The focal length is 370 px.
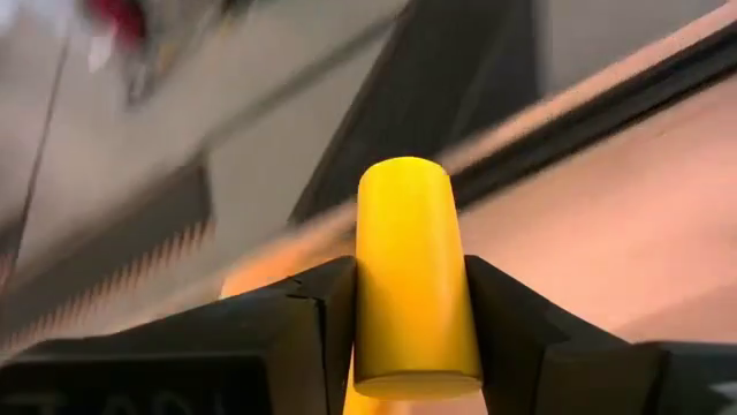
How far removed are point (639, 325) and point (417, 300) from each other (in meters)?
0.155

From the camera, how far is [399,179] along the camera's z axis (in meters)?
0.104

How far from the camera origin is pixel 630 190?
0.202 m

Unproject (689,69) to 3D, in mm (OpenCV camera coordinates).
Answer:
(176, -78, 205)

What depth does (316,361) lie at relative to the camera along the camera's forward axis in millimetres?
59

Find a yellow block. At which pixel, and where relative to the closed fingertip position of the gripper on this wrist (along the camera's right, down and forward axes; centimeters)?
(411, 277), offset (-0.1, -0.4, -2.3)

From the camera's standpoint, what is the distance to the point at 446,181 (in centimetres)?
11.1

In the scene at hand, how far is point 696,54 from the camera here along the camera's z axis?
20.4 centimetres

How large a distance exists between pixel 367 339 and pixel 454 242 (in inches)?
1.31

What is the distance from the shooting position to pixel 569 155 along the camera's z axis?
0.223 meters

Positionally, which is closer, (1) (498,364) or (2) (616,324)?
(1) (498,364)

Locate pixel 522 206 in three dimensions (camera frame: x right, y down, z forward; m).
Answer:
(0.090, -0.003, 0.223)

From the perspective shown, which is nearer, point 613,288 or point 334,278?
point 334,278

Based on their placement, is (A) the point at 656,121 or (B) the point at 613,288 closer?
(B) the point at 613,288

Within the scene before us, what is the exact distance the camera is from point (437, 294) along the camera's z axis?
0.278ft

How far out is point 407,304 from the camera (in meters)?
0.084

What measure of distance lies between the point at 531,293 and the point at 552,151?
171mm

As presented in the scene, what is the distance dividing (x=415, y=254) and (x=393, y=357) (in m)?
0.024
